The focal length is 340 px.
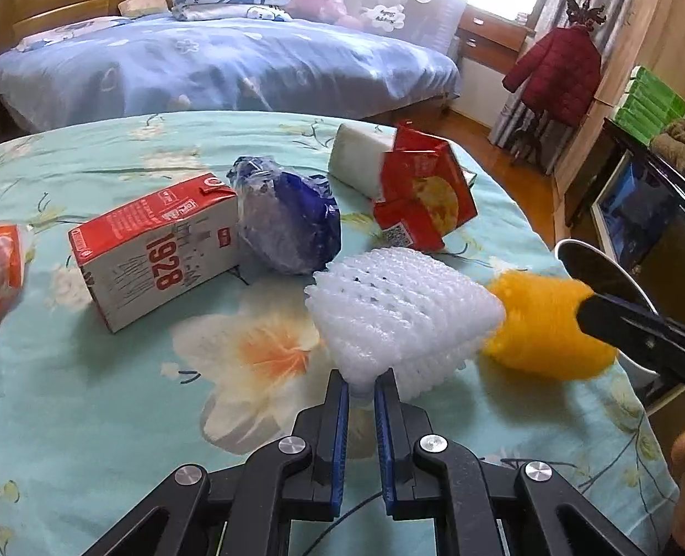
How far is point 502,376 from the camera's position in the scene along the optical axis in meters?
0.171

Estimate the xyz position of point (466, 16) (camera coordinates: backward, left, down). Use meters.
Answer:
(-1.834, -0.863, -1.938)

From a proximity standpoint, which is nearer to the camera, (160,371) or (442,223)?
(160,371)

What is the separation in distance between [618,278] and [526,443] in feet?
1.172

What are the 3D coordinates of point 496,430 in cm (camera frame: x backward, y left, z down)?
(-14.6, -7.6, 7.6)

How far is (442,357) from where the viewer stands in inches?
4.79

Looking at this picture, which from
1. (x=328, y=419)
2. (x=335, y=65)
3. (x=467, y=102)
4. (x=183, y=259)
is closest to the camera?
(x=328, y=419)

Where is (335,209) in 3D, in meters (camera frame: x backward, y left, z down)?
(-0.176, 0.004, -0.036)

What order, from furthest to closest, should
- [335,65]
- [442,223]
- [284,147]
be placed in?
[335,65], [284,147], [442,223]

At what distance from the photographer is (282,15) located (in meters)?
1.368

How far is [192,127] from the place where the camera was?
12.10 inches

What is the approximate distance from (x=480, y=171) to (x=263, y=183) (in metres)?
0.291

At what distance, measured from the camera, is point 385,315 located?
0.115 meters

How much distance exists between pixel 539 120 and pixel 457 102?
701mm

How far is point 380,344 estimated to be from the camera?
10.8 cm

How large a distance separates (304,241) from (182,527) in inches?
5.51

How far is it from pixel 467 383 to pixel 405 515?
0.114 m

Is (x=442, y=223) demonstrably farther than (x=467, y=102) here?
No

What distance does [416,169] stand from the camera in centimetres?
18.8

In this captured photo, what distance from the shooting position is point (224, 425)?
0.126 metres

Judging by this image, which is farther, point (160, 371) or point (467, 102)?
point (467, 102)

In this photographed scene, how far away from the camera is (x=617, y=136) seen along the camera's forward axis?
92.9cm

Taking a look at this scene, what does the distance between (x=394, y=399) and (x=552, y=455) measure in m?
0.120
